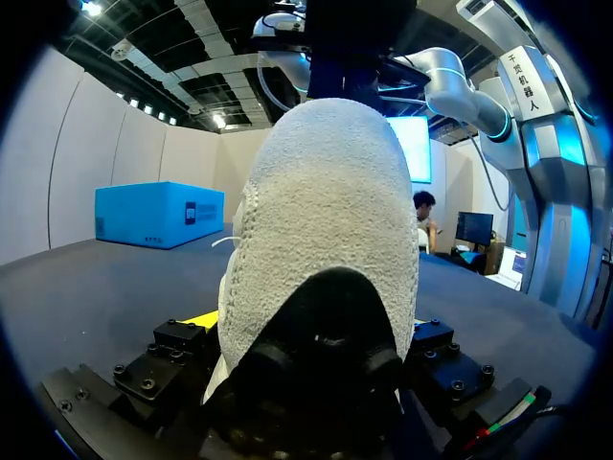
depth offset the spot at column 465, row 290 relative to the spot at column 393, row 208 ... 0.162 metres
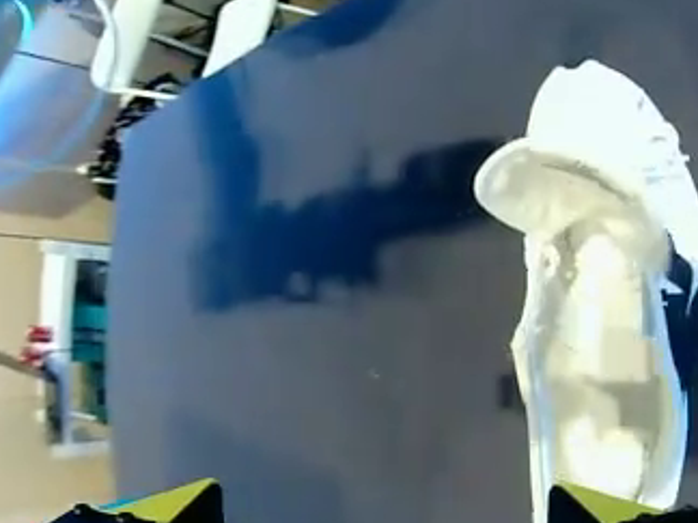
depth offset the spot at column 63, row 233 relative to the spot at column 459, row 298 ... 1.481 metres
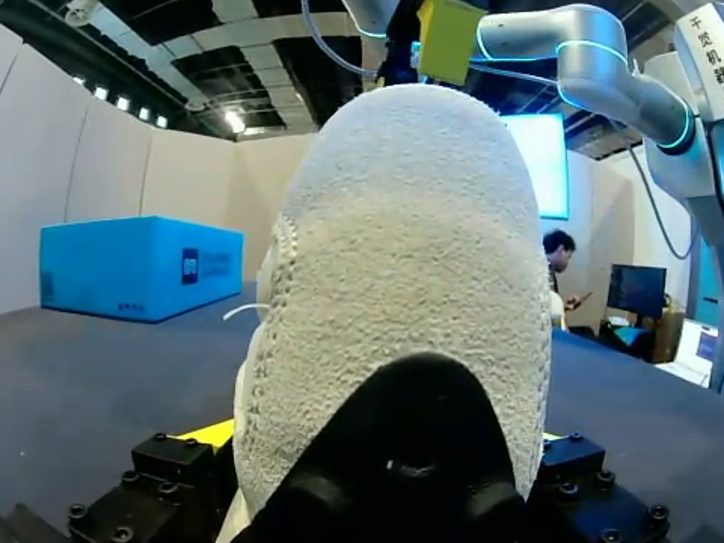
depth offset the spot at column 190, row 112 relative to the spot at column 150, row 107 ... 0.612 metres
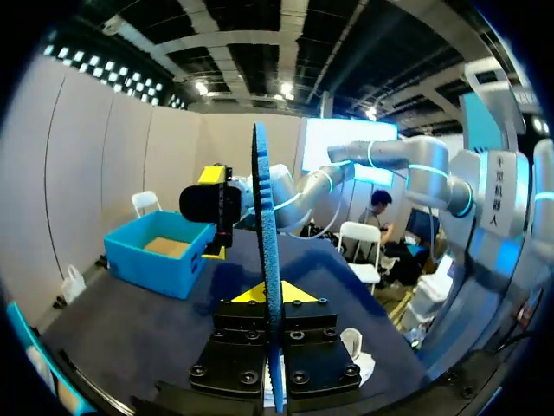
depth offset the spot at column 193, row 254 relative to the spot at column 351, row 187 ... -1.677 metres
